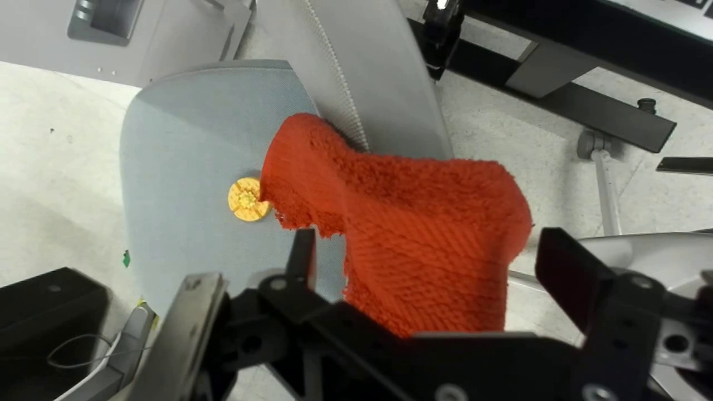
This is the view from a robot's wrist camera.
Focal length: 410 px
How distant is the seat at (179, 151) from the yellow disc at (245, 195) (inches)? No need to be exact.
6 inches.

Camera distance of the seat at (179, 151) (inches)? No need to be exact.
27 inches.

Who's farther from the camera here, the cloth at (429, 239) or the point at (621, 190)?
The point at (621, 190).

Can you tell me which is farther away, the yellow disc at (245, 195) or the point at (111, 312)?
The point at (111, 312).

i need the depth for the point at (516, 338)
Use inches. No need to be exact.
4 inches.

which one is more distant the point at (465, 99) or the point at (96, 345)
The point at (96, 345).

